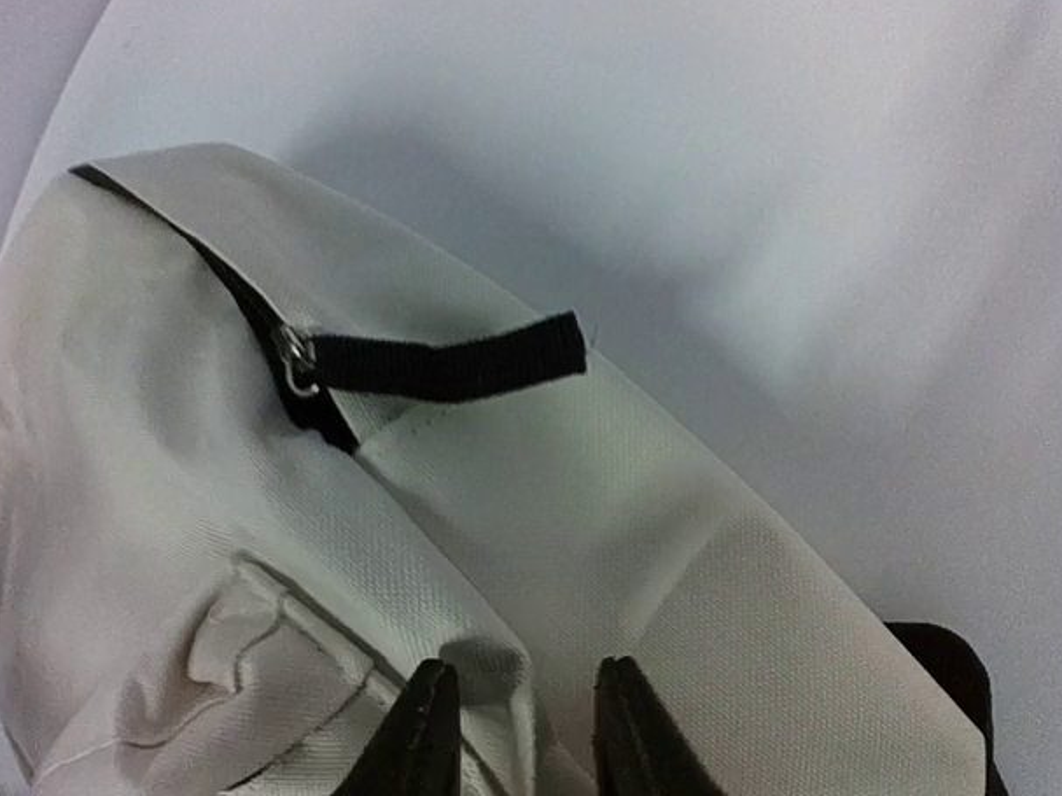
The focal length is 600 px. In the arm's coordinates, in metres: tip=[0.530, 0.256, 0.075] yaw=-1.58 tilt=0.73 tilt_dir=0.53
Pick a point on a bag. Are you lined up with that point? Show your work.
Bag: pixel (298, 464)
Where the gripper would land if lowered vertically: (616, 623)
Offset right in the image ≈ -0.064 m
Offset up in the image ≈ 0.037 m
Image right, in the arm's axes = (cos(yaw), sin(yaw)) = (cos(-1.58), sin(-1.58)) = (-0.009, -1.000)
Image up, in the arm's axes = (-sin(yaw), cos(yaw)) = (1.000, -0.009)
Move = offset right × image right + offset up × image up = -0.064 × (-0.009, -1.000) + 0.037 × (1.000, -0.009) = (0.038, 0.064) m
New position = tip + move = (0.530, 0.256) + (0.038, 0.064) = (0.568, 0.320) m
Distance to move = √(0.038² + 0.064²) = 0.074 m
Lined up (within 0.02 m)? 0.074 ≥ 0.02, so no
